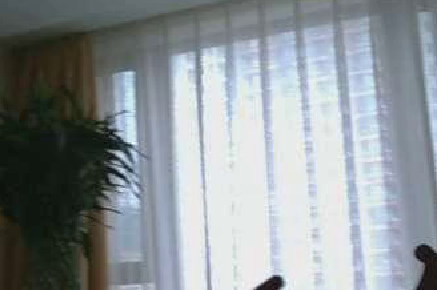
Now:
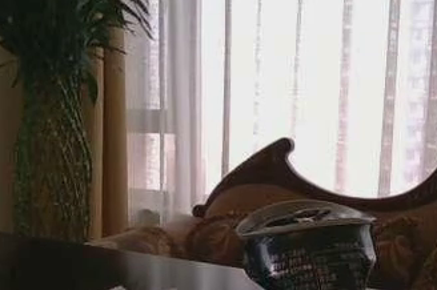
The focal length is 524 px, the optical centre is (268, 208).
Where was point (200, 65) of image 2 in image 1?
[179, 218]
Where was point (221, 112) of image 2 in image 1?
[203, 258]
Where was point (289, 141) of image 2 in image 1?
[281, 278]
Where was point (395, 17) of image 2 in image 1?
[351, 165]
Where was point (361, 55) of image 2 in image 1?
[326, 198]
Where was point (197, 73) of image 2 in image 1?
[177, 225]
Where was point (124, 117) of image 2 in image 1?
[107, 271]
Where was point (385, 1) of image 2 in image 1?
[341, 153]
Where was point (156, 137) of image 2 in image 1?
[139, 287]
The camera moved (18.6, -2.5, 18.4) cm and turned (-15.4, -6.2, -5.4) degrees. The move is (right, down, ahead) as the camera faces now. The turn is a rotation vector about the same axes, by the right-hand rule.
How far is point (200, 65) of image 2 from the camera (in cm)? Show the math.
Match in image 1: (179, 218)
Lens distortion: small
Corrected for the turn = (179, 218) rotated by (15.4, 6.2, 5.4) degrees = (241, 69)
Disparity in x = 241 - 200 = 41 px
Pixels from centre = 241 - 268 = -27 px
Depth = (focal length * move right - pixels from centre * move ahead) / disparity = (524 * 18.6 - (-27) * 18.4) / 41 = (9746.4 - (-496.8)) / 41 = 10243.2 / 41 = 249.8 cm
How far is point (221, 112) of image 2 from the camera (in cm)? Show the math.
Match in image 1: (203, 258)
Lens distortion: small
Corrected for the turn = (203, 258) rotated by (15.4, 6.2, 5.4) degrees = (262, 113)
Disparity in x = 262 - 221 = 41 px
Pixels from centre = 262 - 268 = -6 px
Depth = (focal length * move right - pixels from centre * move ahead) / disparity = (524 * 18.6 - (-6) * 18.4) / 41 = (9746.4 - (-110.4)) / 41 = 9856.8 / 41 = 240.4 cm
